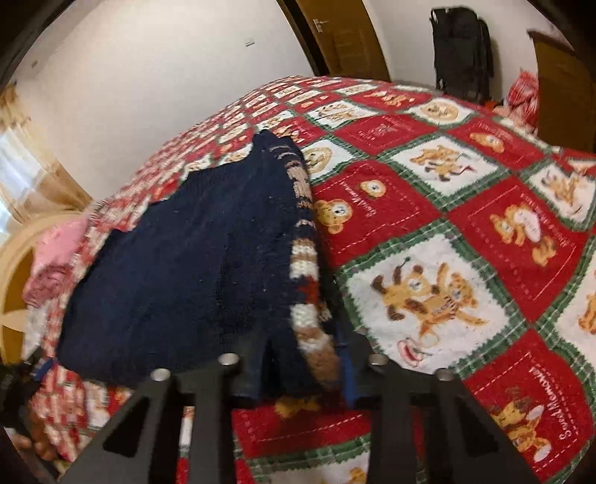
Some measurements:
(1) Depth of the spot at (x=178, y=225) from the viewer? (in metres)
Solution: 0.233
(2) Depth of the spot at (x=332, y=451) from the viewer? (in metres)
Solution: 0.087
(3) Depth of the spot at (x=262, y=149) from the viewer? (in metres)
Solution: 0.219
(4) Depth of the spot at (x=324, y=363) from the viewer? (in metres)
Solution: 0.088
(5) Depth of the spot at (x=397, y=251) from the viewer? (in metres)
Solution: 0.134
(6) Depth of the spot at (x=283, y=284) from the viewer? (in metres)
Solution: 0.111
